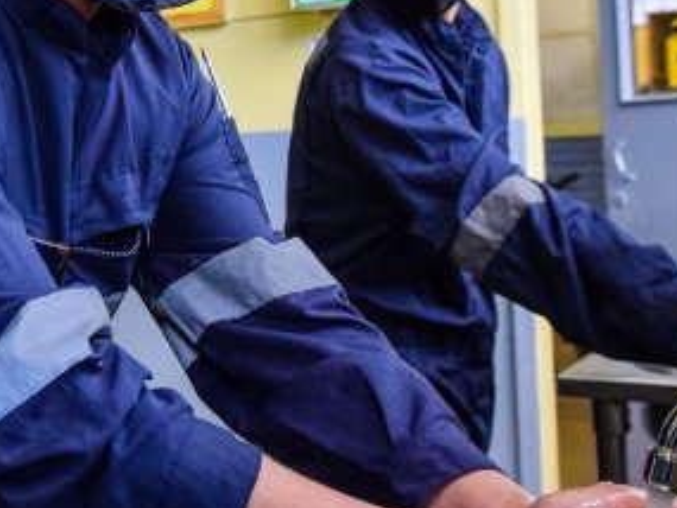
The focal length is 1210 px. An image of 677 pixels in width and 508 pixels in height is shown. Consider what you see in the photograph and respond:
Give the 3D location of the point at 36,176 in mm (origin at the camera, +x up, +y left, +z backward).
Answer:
(59, 233, -919)

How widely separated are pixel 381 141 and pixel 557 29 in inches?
229

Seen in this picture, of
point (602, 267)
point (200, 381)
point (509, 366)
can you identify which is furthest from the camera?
point (509, 366)

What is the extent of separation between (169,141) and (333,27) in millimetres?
908

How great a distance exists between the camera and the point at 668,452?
830 mm

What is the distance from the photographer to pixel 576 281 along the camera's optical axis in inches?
66.8

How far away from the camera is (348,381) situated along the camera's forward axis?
1072 mm

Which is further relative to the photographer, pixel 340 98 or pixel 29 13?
pixel 340 98

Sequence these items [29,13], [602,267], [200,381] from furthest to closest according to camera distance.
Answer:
[602,267] > [200,381] > [29,13]

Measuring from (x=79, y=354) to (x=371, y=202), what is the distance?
1.20 meters

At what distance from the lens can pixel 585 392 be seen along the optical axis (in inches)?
86.6

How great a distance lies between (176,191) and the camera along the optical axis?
1.11 metres

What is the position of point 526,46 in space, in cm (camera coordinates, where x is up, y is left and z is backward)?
(50, -43, -299)

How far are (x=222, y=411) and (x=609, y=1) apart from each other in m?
2.53

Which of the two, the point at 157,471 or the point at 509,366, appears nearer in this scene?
the point at 157,471

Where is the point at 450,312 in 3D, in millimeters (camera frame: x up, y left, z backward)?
(-83, -157, -1904)

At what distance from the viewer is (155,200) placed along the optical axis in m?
1.07

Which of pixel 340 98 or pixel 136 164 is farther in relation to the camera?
pixel 340 98

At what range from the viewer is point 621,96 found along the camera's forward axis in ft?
11.2

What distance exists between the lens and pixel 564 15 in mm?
7403

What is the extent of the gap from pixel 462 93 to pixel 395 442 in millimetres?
1057

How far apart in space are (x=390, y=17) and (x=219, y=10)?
1.37 meters

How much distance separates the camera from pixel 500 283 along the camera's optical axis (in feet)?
5.73
